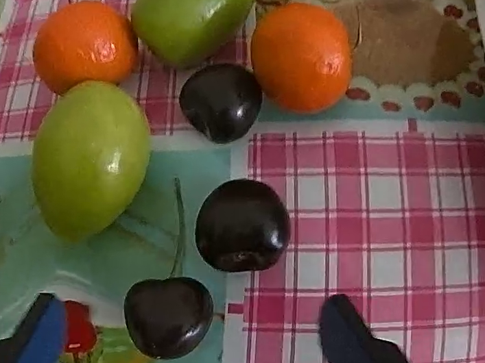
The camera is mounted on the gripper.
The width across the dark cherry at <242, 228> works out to 3 cm.
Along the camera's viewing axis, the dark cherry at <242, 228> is 12 cm out.
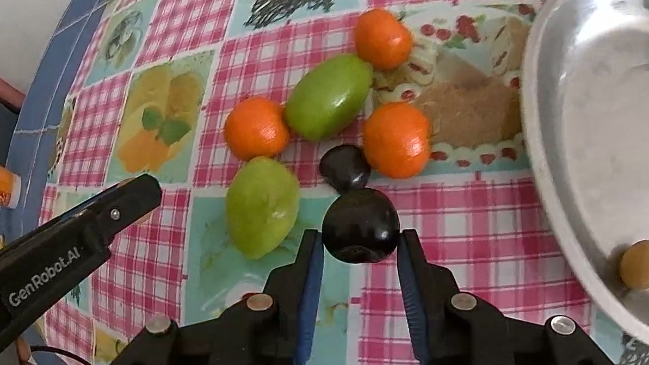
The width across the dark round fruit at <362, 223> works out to 3 cm.
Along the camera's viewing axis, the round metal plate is 15 cm out.
